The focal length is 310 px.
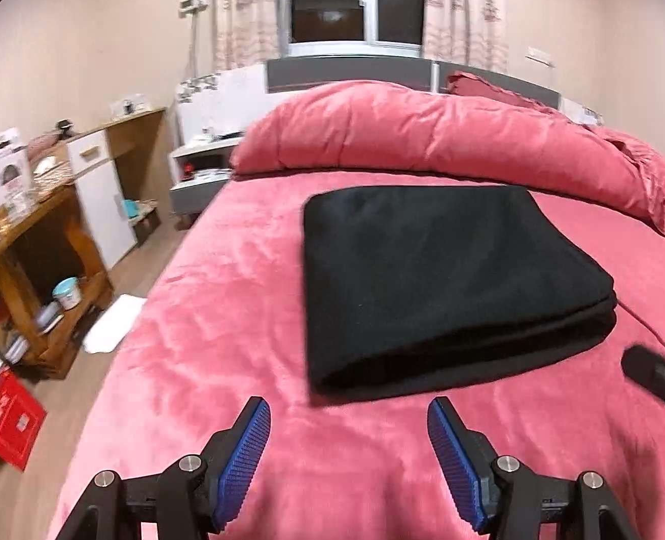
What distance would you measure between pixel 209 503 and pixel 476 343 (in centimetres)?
19.5

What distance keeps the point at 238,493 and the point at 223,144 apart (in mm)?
1774

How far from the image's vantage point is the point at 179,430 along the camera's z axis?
19.0 cm

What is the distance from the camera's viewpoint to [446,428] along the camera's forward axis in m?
0.087

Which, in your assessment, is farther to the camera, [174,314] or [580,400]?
[174,314]

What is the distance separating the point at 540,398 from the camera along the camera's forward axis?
193mm

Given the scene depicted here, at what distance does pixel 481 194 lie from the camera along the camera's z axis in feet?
1.068

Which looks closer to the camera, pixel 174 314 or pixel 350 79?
pixel 174 314

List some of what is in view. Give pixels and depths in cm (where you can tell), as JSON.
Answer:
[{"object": "wooden counter", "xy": [25, 228]}, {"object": "bunched pink duvet", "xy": [420, 131], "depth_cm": 61.0}, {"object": "small round light-blue tub", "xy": [66, 292]}, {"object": "red box", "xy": [7, 420]}, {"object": "pink plush bed cover", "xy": [233, 318], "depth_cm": 29.9}, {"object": "black fabric pants", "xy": [450, 288], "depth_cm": 21.6}]

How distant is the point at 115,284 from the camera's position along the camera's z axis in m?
1.267

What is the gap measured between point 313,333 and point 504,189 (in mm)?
293

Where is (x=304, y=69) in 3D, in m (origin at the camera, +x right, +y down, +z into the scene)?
(-0.174, -1.181, 1.530)

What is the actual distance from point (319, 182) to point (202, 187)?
117.9 centimetres

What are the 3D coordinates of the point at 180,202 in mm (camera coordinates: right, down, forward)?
(-852, -405, 1581)

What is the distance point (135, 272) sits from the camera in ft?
4.450

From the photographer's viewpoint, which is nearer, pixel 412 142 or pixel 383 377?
pixel 383 377

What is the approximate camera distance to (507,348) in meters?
0.207

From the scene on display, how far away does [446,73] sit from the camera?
153.1 cm
